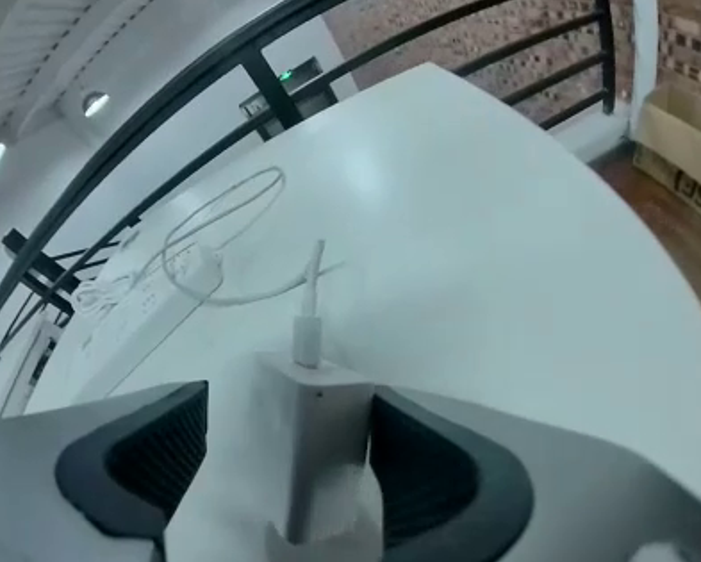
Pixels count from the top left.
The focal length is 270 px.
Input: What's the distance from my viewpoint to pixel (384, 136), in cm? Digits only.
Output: 25.4
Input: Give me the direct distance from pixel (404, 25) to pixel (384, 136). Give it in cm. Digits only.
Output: 304.3
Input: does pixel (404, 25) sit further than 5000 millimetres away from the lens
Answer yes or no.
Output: No.
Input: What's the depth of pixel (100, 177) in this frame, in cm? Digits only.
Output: 58.9
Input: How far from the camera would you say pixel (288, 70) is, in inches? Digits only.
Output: 156.5
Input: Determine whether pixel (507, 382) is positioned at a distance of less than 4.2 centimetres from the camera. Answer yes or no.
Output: No.
